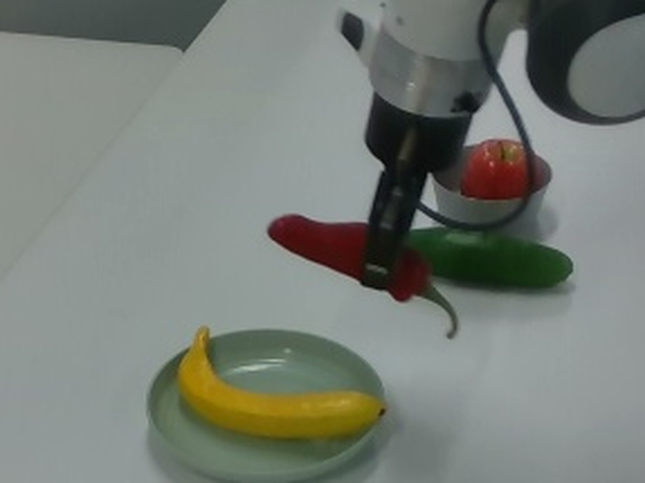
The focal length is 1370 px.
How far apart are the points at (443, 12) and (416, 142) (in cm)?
10.9
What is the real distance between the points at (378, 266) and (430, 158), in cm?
11.6
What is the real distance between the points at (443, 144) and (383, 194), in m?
0.059
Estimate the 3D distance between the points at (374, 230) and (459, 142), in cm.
8.8
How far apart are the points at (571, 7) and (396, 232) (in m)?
0.232
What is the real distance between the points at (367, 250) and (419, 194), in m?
0.057
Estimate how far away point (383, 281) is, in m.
1.096
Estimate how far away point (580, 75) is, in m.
0.828
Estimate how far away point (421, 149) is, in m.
0.987
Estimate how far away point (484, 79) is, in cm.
94.9
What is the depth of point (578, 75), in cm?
82.9
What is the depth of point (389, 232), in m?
1.017
